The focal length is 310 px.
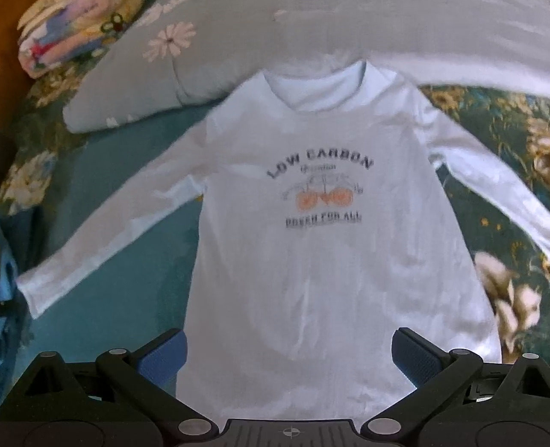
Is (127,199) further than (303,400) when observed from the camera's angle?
Yes

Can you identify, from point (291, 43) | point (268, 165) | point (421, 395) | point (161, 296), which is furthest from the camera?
point (291, 43)

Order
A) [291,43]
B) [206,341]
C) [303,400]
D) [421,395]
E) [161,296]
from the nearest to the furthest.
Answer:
[421,395], [303,400], [206,341], [161,296], [291,43]

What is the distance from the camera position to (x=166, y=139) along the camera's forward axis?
19.53 inches

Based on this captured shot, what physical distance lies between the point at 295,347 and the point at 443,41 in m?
0.532

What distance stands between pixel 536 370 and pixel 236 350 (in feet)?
0.939

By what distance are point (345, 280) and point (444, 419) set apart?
10.90 inches

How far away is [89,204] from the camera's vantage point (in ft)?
1.548

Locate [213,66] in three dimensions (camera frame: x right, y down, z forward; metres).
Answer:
(-0.103, -0.264, 0.481)

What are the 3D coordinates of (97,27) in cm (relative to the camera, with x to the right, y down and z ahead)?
(-54.5, -61.7, 73.7)

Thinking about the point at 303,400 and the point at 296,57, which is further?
the point at 296,57

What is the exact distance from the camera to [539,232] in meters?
0.285

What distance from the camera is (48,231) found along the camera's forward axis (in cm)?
47.2

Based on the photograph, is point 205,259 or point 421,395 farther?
point 205,259

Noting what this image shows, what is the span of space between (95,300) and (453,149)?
1.694ft

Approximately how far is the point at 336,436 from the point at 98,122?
0.635 meters

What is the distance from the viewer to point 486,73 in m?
0.397

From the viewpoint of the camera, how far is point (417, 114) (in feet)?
1.310

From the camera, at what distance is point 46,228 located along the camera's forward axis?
1.564ft

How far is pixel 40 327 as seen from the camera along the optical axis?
0.381 metres

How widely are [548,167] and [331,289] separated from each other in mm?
371

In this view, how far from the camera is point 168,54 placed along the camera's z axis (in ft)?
1.775

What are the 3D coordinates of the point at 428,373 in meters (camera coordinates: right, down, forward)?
(0.051, 0.049, 0.089)
